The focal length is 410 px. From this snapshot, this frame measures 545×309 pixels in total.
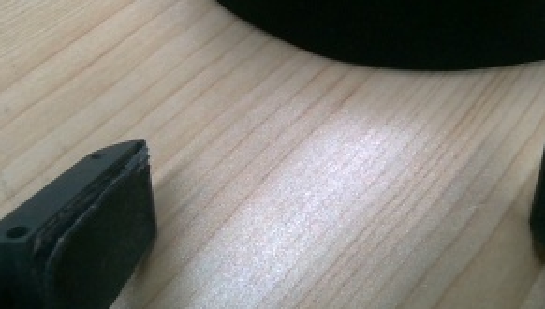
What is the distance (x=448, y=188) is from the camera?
10.1 centimetres

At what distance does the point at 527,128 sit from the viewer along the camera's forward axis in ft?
0.35

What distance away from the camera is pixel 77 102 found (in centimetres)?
12.1

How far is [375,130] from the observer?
10.9cm

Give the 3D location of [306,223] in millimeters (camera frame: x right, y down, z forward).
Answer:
(8, 17, 101)

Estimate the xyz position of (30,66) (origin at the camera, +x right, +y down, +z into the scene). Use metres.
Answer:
(-0.073, -0.027, 0.127)

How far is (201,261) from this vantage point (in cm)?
9.9

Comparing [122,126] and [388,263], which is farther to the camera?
[122,126]

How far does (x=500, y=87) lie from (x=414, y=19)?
3.2cm

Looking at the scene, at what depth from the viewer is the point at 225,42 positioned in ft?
0.41

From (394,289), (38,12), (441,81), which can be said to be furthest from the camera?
(38,12)

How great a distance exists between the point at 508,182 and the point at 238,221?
69 millimetres

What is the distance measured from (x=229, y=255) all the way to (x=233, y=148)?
0.092ft

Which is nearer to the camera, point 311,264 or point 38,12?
point 311,264

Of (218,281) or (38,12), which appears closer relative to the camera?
(218,281)

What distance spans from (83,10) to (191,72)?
46 mm

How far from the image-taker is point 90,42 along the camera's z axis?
0.13 m

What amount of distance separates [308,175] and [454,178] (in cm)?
3.8

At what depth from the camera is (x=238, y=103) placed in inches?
4.57

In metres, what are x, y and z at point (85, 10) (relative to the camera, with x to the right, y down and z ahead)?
(-0.061, -0.047, 0.135)

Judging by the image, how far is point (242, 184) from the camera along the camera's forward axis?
0.349 ft

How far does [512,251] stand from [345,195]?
0.04 meters

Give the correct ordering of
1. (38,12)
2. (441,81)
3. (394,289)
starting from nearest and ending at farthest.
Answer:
(394,289) → (441,81) → (38,12)
